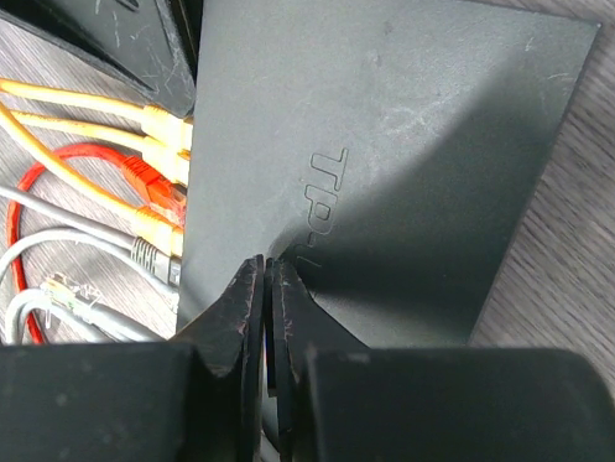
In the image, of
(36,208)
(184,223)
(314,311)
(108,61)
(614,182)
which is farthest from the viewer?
(36,208)

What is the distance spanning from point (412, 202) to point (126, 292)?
17.5 centimetres

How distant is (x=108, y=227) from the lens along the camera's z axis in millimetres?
236

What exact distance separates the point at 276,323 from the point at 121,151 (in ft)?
0.478

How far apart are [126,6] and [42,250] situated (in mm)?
194

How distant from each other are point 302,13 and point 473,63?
0.044 m

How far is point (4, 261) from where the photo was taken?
11.32 inches

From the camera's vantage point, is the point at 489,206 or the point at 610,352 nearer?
the point at 489,206

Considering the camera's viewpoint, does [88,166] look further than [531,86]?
Yes

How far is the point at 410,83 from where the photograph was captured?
11.3cm

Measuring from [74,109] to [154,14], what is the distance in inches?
4.39

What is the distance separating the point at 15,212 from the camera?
277 mm

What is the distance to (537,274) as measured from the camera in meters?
0.138

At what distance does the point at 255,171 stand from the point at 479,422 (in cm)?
11.8

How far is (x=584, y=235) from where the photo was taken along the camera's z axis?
129 mm

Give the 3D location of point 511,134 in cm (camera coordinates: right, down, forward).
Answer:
(4.4, -2.1, 10.6)

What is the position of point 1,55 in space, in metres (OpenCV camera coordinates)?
(-0.160, -0.092, 0.239)

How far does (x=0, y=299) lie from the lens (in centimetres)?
32.7

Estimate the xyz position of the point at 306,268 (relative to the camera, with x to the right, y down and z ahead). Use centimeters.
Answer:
(-0.1, 1.1, 14.6)

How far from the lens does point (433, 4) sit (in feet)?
0.346

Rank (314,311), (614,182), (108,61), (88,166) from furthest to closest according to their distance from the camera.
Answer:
(88,166) → (108,61) → (614,182) → (314,311)

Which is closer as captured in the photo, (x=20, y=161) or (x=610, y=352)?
(x=610, y=352)

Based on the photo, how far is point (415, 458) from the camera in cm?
3.1
